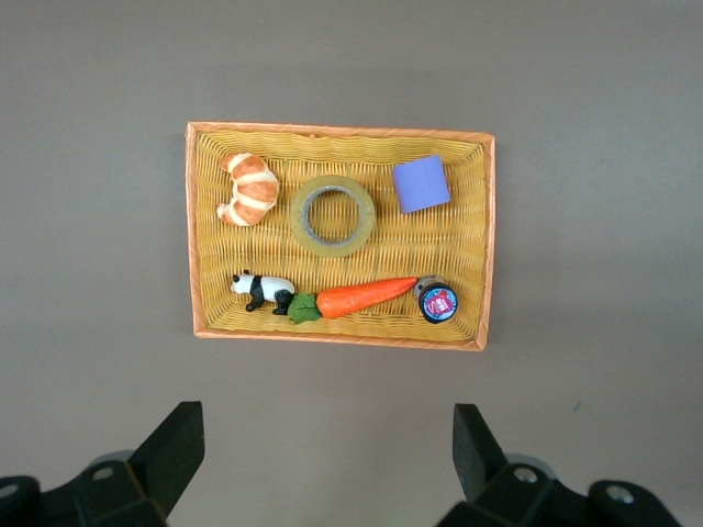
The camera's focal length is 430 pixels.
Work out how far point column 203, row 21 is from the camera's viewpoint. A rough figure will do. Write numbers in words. twenty-three inches
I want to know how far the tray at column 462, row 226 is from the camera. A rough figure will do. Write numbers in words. twenty-three inches
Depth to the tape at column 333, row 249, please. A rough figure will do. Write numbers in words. twenty-three inches
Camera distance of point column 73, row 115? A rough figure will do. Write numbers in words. twenty-four inches
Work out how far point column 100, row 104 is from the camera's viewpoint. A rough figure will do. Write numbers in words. twenty-four inches
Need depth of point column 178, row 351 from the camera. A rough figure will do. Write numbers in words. twenty-five inches
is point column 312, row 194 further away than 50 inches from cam no
